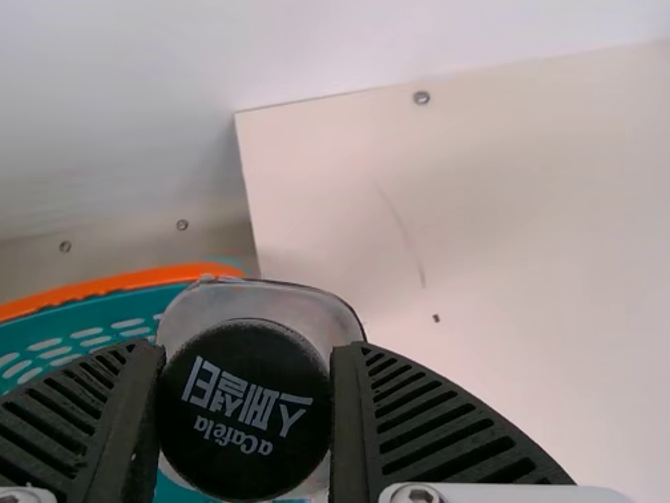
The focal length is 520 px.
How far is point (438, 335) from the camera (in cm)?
39.5
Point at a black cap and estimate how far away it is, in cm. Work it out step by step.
Location: (245, 398)
Opposite edges: (243, 320), (243, 501)
Span in the image = 501 − 320 = 181 px
Actual span ≈ 3.9 cm
Distance = focal length × actual span / span in the image = 520 × 3.9 / 181 = 11.2 cm
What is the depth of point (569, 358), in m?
0.384
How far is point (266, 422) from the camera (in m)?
0.111
